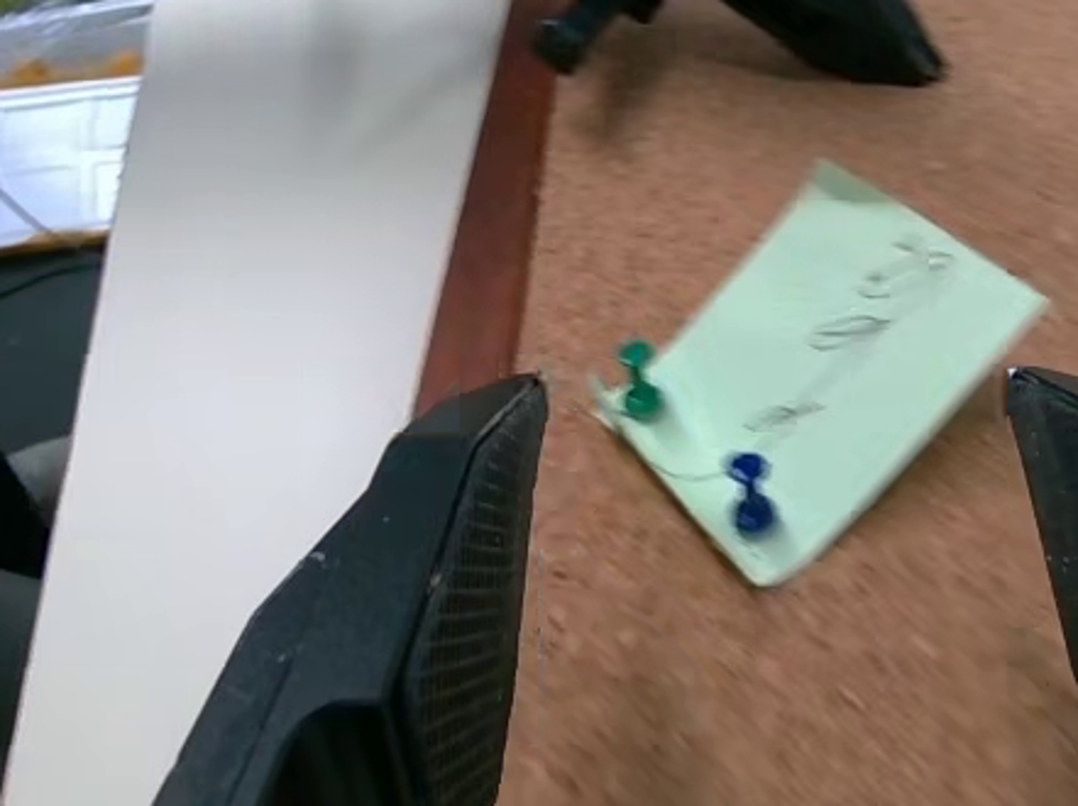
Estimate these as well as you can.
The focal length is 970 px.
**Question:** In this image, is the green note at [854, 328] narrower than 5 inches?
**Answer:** yes

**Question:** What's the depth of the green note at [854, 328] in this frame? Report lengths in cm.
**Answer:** approximately 17.6 centimetres

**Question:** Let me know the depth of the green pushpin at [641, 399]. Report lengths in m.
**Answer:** approximately 0.173 metres

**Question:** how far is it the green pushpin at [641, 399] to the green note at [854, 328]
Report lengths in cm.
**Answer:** approximately 4.1 centimetres

